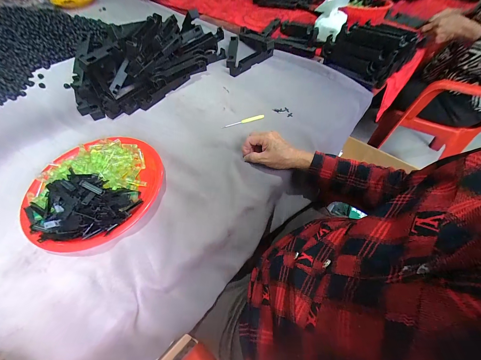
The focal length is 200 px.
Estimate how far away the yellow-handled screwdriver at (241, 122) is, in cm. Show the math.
Opposite edges: (222, 127), (264, 116)
Actual size across the line of sight ≈ 11.3 cm
Size in pixels = √((264 − 222)² + (127 − 116)²) = 43 px
Depth = focal length × actual size ÷ size in pixels = 200 × 11.3 ÷ 43 = 52.6 cm
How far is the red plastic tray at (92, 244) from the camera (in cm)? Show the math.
Opposite edges: (24, 235), (160, 156)
Actual size across the line of sight ≈ 31.3 cm
Size in pixels = √((160 − 24)² + (235 − 156)²) = 157 px
Depth = focal length × actual size ÷ size in pixels = 200 × 31.3 ÷ 157 = 39.9 cm
